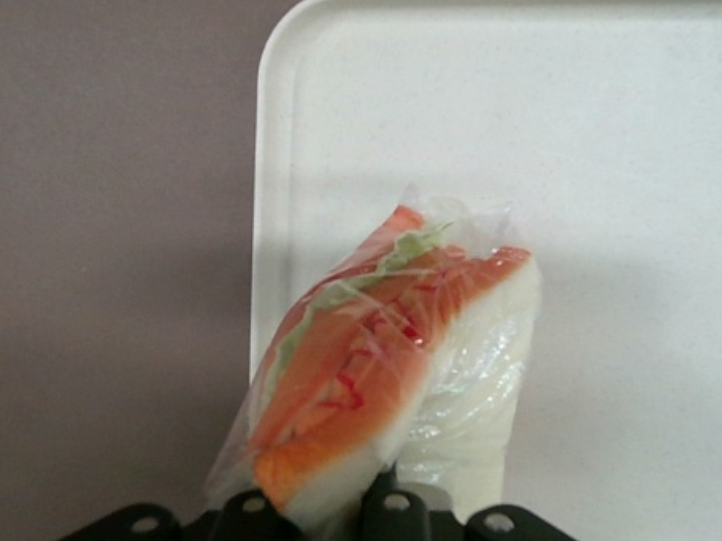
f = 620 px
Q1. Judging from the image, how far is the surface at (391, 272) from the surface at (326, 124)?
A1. About 90 mm.

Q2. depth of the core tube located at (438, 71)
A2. No core tube in view, so I can't say.

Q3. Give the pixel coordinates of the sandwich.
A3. (394, 362)

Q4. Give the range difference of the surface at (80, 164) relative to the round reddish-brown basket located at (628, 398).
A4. I don't see any round reddish-brown basket in this image.

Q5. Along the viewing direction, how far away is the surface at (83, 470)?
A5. I'd estimate 310 mm.

